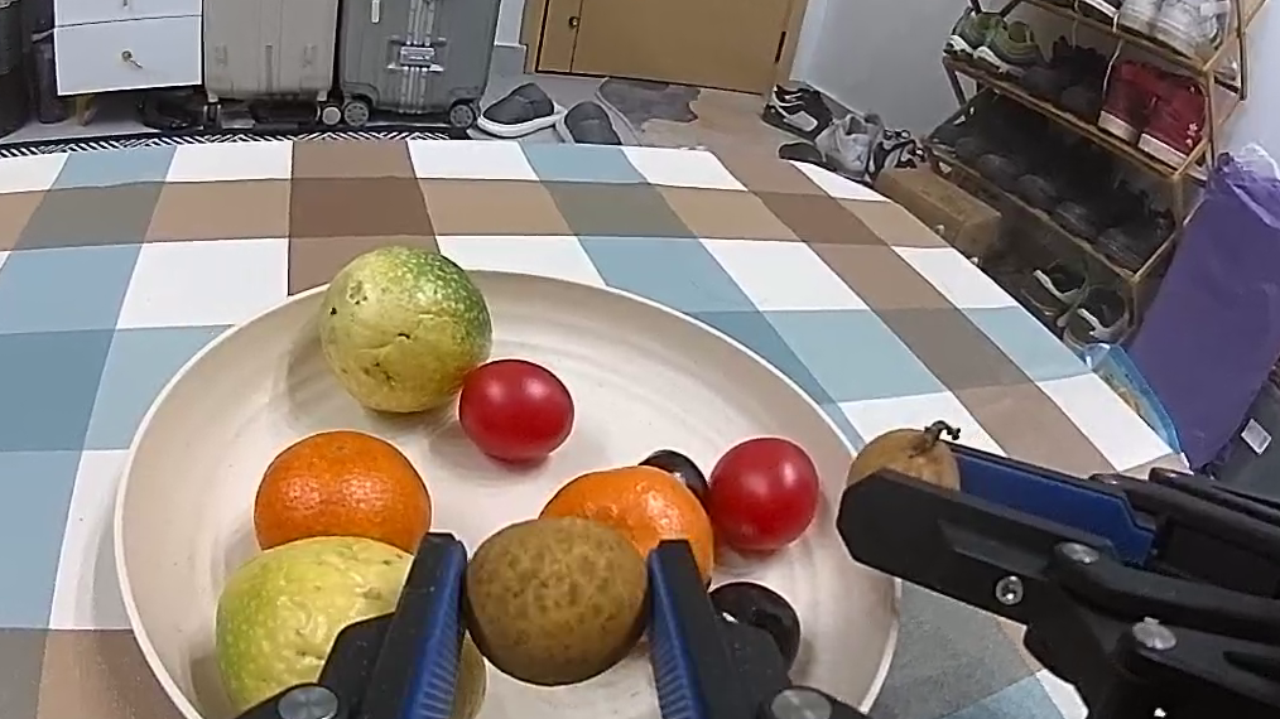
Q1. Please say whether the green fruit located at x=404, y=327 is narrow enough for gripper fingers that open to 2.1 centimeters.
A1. no

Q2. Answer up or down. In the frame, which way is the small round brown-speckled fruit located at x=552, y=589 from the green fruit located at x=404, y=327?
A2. down

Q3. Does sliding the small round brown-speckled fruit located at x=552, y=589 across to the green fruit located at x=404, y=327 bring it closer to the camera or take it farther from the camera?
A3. farther

